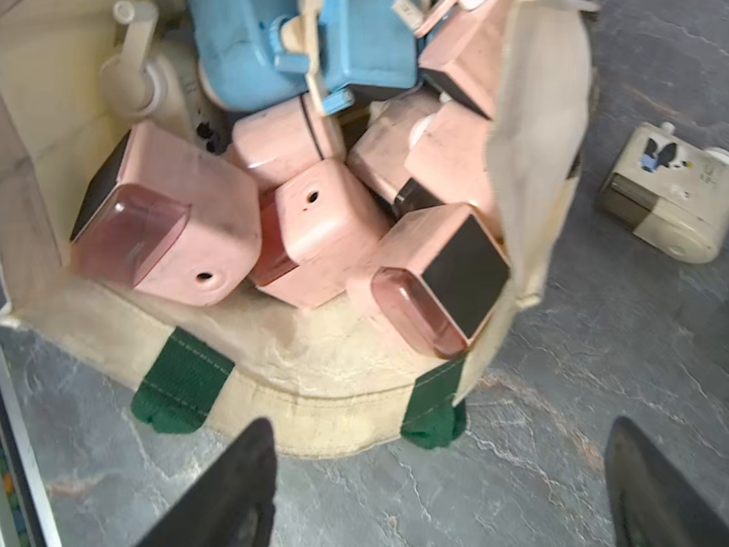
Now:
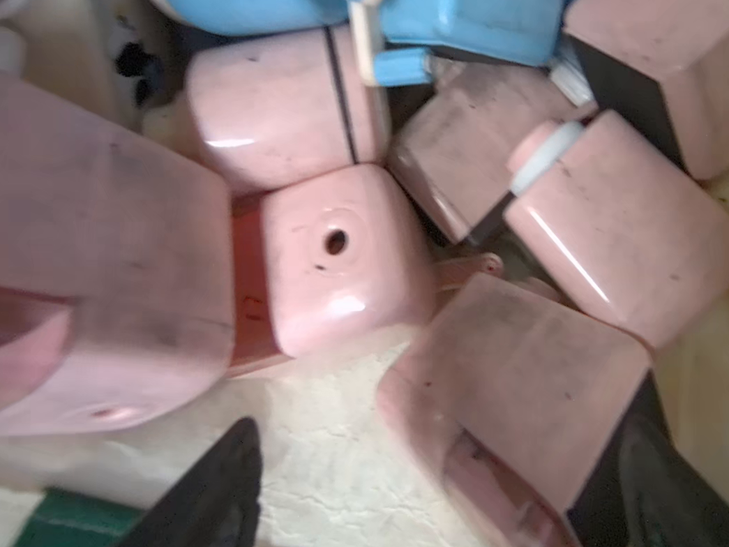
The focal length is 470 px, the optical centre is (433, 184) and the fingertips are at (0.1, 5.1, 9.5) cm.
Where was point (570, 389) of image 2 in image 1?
[432, 232]
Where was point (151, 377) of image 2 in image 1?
[222, 247]
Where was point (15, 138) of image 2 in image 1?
[162, 148]
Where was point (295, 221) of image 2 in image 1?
[292, 193]
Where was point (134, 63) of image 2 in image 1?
[206, 133]
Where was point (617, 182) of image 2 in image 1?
[453, 132]
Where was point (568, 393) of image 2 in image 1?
[431, 234]
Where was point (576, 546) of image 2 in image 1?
[439, 306]
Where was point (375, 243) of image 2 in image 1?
[332, 192]
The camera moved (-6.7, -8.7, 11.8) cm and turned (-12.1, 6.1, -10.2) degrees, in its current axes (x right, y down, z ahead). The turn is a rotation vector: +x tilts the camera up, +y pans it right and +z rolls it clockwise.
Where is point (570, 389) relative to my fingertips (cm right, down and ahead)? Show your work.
Same point in image 1: (432, 232)
Lens distortion: small
Without the rotation = (432, 232) rotated by (12.1, -6.1, 10.2) degrees = (382, 127)
Disparity in y = 127 - 389 = -262 px
Pixels from centre = 127 - 184 = -57 px
Depth = (focal length × move down - pixels from centre × move ahead) / disparity = (470 × (-8.7) - (-57) × 11.8) / (-262) = (-4089 - (-672.6)) / (-262) = -3416.4 / (-262) = 13.0 cm
Right of the camera ≈ 3.8 cm
Down from the camera ≈ 5.3 cm
From the fingertips = (right, down, depth) - fingertips = (3.8, 5.3, 13.0) - (0.1, 5.1, 9.5) = (3.7, 0.2, 3.5) cm
Between the fingers? no
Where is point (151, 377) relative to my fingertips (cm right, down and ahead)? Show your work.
Same point in image 1: (222, 247)
Lens distortion: small
Without the rotation = (222, 247) rotated by (12.1, -6.1, 10.2) degrees = (159, 103)
Disparity in y = 103 - 377 = -274 px
Pixels from centre = 103 - 184 = -81 px
Depth = (focal length × move down - pixels from centre × move ahead) / disparity = (470 × (-8.7) - (-81) × 11.8) / (-274) = (-4089 - (-955.8)) / (-274) = -3133.2 / (-274) = 11.4 cm
Right of the camera ≈ -6.9 cm
Down from the camera ≈ 4.4 cm
From the fingertips = (right, down, depth) - fingertips = (-6.9, 4.4, 11.4) - (0.1, 5.1, 9.5) = (-7.0, -0.7, 1.9) cm
Between the fingers? no
